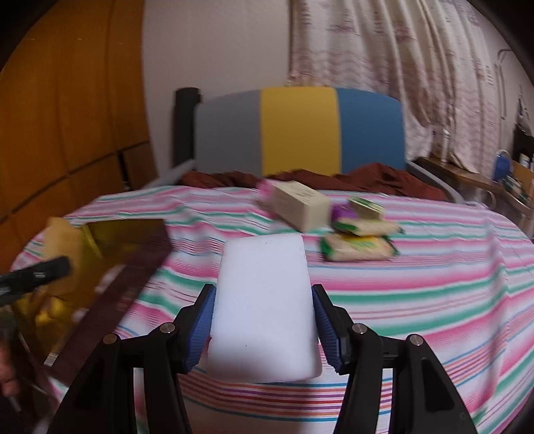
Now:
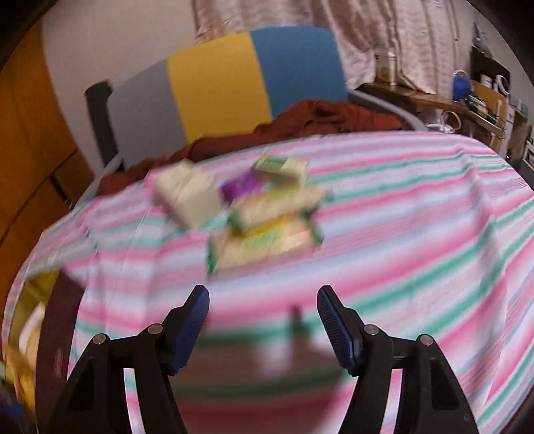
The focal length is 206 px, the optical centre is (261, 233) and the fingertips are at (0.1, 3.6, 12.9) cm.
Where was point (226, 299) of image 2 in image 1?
[340, 277]
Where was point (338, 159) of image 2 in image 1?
[402, 212]
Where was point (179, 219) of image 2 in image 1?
[288, 222]
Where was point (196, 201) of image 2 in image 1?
[317, 210]
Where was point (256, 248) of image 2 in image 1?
[358, 249]
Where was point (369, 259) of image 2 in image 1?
[421, 272]
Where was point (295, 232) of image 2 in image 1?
[381, 245]
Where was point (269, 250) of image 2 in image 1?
[366, 252]
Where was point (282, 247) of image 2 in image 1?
[374, 252]
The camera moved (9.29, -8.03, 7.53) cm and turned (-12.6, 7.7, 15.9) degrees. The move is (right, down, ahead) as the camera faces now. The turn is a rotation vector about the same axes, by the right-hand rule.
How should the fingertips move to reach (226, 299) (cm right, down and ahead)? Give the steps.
Same point in image 1: (340, 277)
Lens distortion: small
With the camera's turn undone = (340, 277) rotated by (12.6, -7.7, -15.9) degrees = (312, 212)
Parallax in y = 212 - 299 = -87 px
Pixels from centre = 212 - 233 = -21 px
Depth = (focal length · move down - pixels from centre · move ahead) / parallax = (206 · (-8.03) - (-21) · 7.53) / (-87) = (-1654.18 - (-158.13)) / (-87) = -1496.05 / (-87) = 17.2 cm
Right of the camera ≈ -3.1 cm
Down from the camera ≈ 5.8 cm
Offset = (right, down, depth) - fingertips = (-3.1, 5.8, 17.2) - (0.1, 3.6, 12.9) = (-3.2, 2.2, 4.3) cm
If I closed now, would that point be between the fingertips? no
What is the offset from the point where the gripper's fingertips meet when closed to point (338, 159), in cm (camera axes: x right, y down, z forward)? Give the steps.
Same point in image 1: (402, 212)
Lens distortion: too large to triangulate
Depth by eye ≈ 29.3 cm
Right of the camera ≈ 12.1 cm
Down from the camera ≈ -11.6 cm
Offset = (right, down, depth) - fingertips = (12.1, -11.6, 29.3) - (0.1, 3.6, 12.9) = (12.0, -15.2, 16.4) cm
If I closed now, would that point be between the fingertips? no
